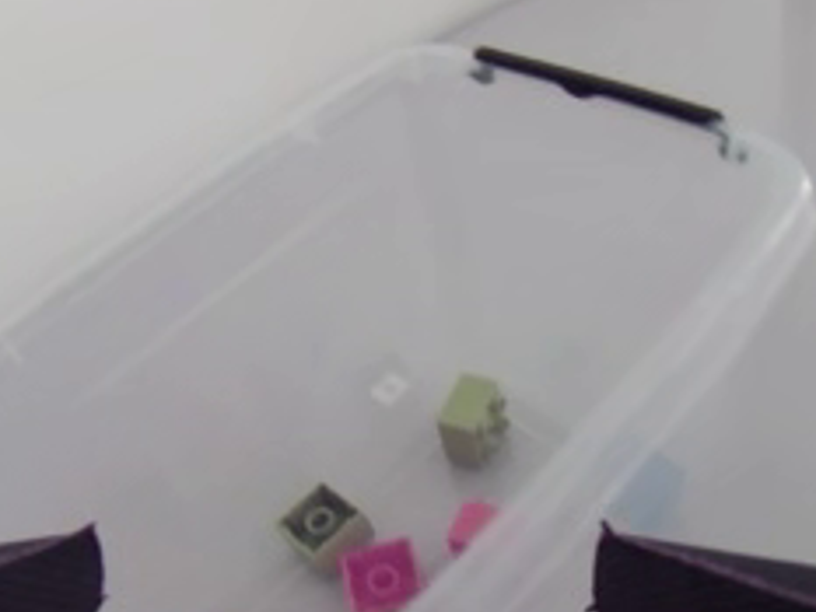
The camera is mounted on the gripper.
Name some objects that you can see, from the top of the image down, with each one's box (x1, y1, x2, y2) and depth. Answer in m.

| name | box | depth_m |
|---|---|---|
| light green toy block | [438, 374, 508, 469] | 0.362 |
| light green toy block | [277, 483, 375, 574] | 0.357 |

